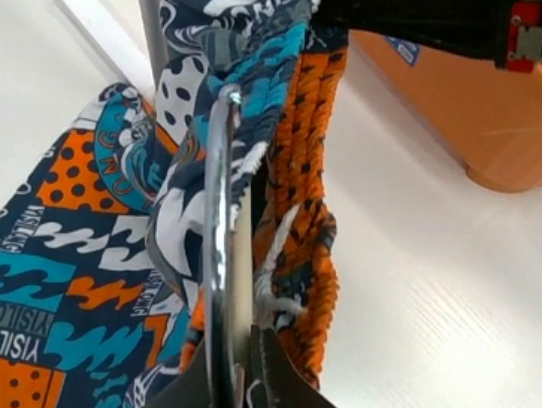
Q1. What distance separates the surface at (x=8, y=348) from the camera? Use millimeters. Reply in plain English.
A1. From where the picture was taken, the surface at (x=8, y=348) is about 436 millimeters away.

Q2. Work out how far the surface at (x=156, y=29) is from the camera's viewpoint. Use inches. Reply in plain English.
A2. The z-distance from the camera to the surface at (x=156, y=29) is 17.1 inches.

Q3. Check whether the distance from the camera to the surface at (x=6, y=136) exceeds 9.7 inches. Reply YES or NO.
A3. YES.

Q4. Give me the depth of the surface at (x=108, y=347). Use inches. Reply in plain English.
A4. The estimated depth of the surface at (x=108, y=347) from the camera is 17.3 inches.

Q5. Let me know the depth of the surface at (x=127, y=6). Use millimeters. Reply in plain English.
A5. Looking through the camera, the surface at (x=127, y=6) is about 627 millimeters away.

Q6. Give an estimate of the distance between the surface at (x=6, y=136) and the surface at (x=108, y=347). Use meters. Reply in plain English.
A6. From the surface at (x=6, y=136) to the surface at (x=108, y=347) it is 0.238 meters.

